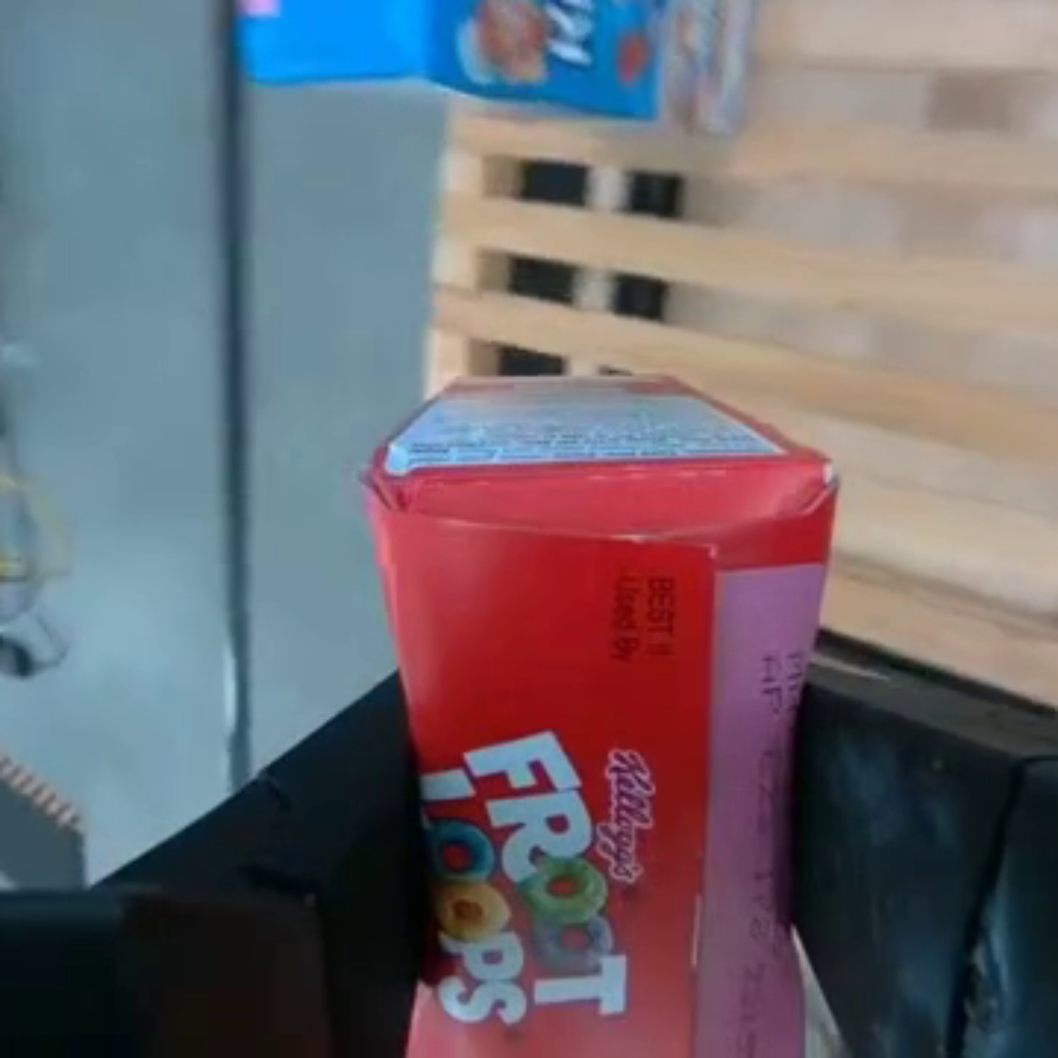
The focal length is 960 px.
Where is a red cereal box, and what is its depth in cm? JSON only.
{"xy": [598, 706], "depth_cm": 7.8}
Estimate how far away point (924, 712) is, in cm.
7.3
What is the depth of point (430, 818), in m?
0.082
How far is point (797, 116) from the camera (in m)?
0.244
